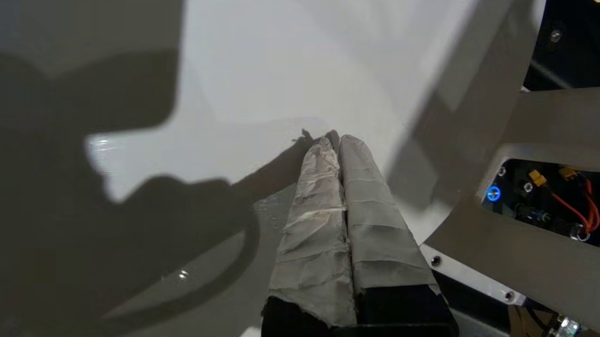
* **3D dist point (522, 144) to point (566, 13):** 15.0 centimeters.
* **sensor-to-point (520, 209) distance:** 33.3 centimeters.
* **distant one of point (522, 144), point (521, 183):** Point (521, 183).
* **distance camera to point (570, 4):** 32.2 centimeters.
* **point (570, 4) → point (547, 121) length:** 14.1 centimeters.
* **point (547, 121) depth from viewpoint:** 26.6 centimeters.
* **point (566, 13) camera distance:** 32.2 centimeters.
